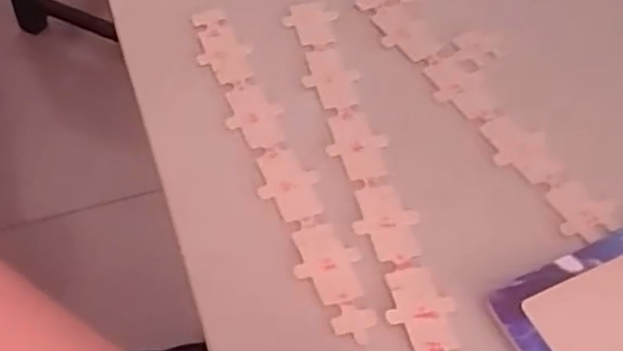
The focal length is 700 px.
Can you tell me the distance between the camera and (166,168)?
0.427 m

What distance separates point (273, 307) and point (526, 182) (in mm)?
171

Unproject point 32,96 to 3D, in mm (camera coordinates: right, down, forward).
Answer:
(-625, -179, 1484)

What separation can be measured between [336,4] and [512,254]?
21.1 centimetres

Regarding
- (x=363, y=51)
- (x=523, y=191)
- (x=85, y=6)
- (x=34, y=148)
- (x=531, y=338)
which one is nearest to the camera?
(x=531, y=338)

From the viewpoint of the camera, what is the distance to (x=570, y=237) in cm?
43.2

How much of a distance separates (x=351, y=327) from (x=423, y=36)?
0.218 meters

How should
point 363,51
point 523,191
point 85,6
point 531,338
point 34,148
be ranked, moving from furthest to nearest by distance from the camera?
point 34,148, point 85,6, point 363,51, point 523,191, point 531,338

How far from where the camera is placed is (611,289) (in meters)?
0.414

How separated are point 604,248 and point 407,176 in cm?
11.0

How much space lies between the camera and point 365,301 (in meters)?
0.396

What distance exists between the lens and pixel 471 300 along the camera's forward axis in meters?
0.403

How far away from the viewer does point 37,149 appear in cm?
155.8

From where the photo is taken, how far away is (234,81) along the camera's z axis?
46.8cm

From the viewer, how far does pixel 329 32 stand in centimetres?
49.8

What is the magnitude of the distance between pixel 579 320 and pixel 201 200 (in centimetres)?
21.2

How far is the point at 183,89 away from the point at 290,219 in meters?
0.118

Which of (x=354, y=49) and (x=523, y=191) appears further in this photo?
(x=354, y=49)

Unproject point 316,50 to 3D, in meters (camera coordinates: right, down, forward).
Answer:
(0.001, -0.086, 0.491)

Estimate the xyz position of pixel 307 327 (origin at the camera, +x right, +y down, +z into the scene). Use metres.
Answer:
(-0.004, 0.082, 0.387)

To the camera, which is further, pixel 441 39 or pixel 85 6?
pixel 85 6

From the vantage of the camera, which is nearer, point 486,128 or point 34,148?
point 486,128

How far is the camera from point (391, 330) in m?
0.390
